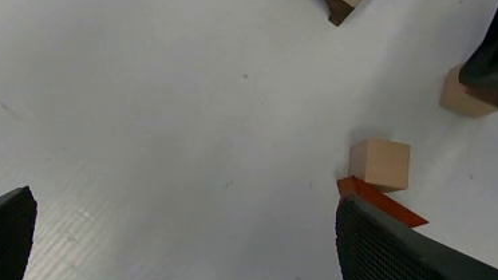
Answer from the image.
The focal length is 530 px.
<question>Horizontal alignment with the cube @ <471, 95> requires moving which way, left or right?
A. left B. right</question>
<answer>B</answer>
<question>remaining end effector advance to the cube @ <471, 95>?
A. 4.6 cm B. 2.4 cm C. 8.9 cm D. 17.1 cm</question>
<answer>D</answer>
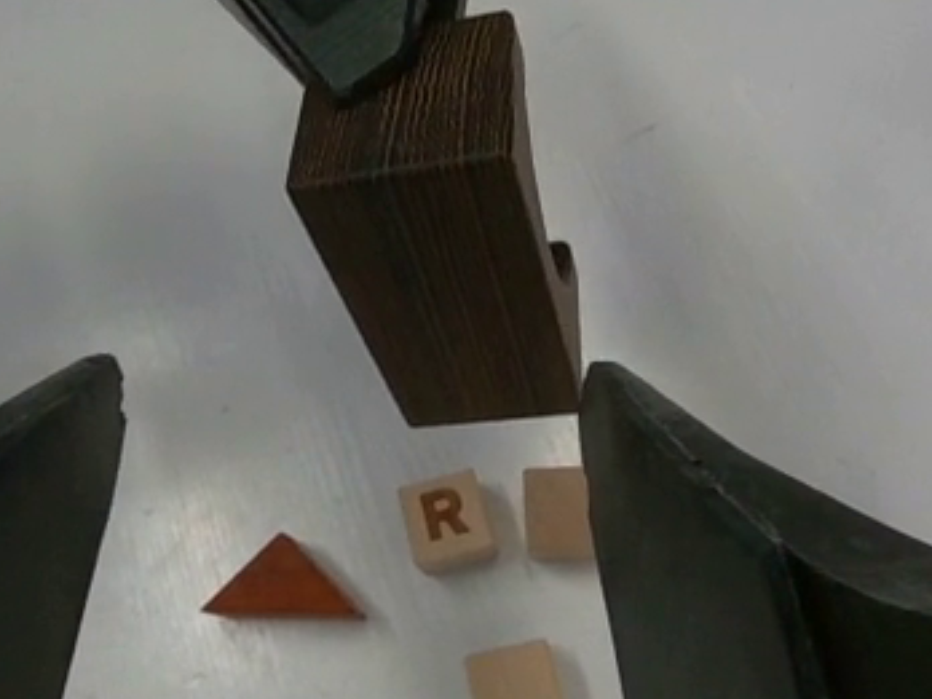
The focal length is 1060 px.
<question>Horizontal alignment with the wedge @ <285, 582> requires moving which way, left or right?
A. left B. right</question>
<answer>A</answer>
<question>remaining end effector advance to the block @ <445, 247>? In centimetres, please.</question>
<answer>0.9 cm</answer>
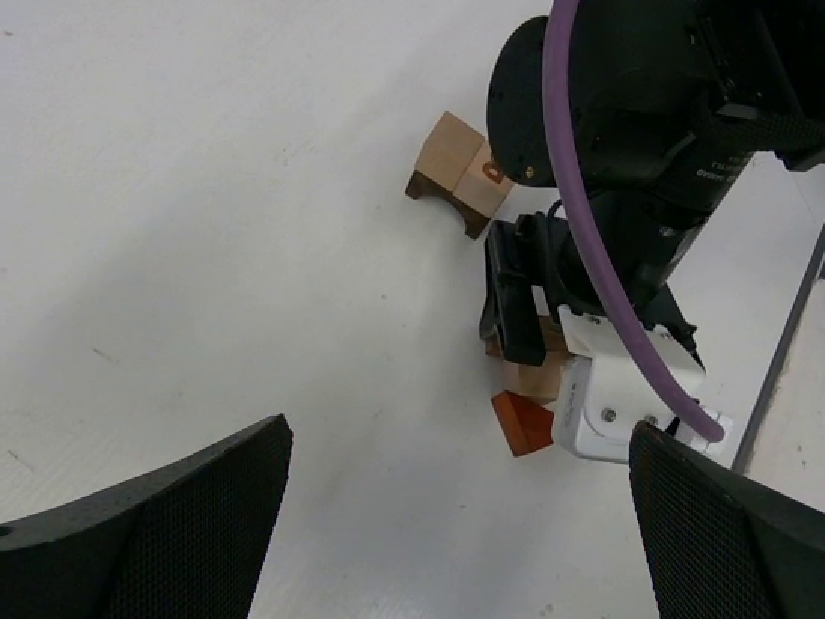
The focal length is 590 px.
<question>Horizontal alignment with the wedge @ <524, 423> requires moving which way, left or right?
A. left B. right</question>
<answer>B</answer>
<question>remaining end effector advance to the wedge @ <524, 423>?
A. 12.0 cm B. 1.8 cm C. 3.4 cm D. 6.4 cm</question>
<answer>A</answer>
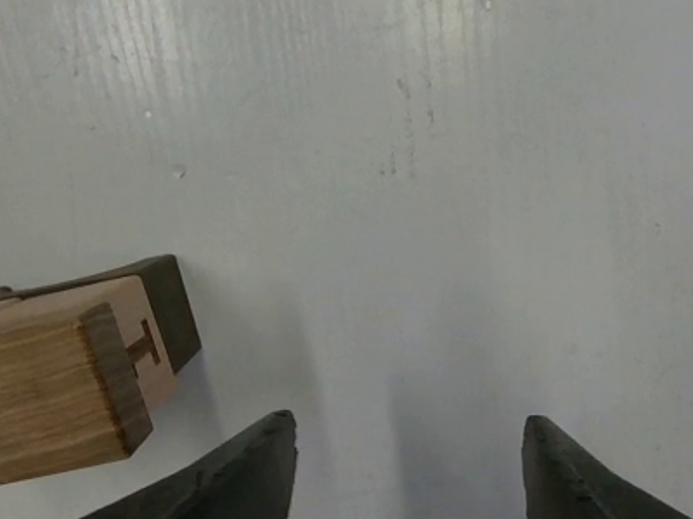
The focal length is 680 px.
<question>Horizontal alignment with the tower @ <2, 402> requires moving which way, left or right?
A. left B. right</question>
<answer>A</answer>
